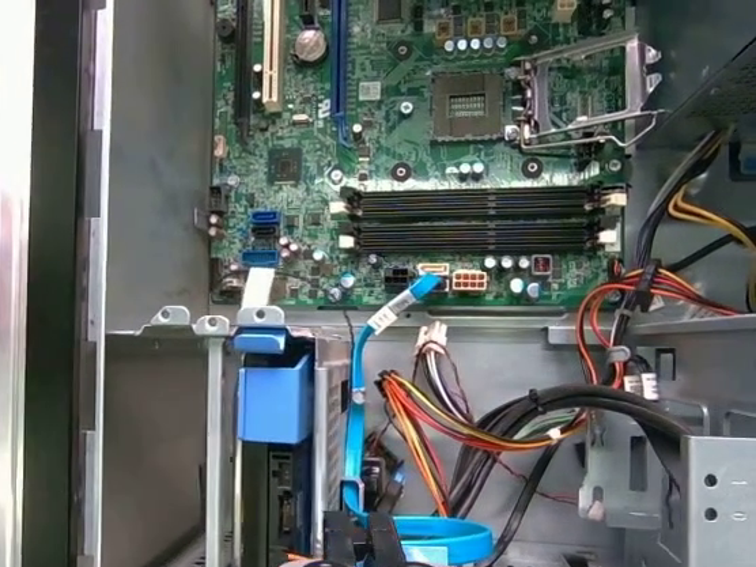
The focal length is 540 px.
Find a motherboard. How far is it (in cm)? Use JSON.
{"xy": [404, 139], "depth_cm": 32.4}
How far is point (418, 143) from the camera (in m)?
0.323
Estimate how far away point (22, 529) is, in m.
0.188
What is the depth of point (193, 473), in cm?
32.6
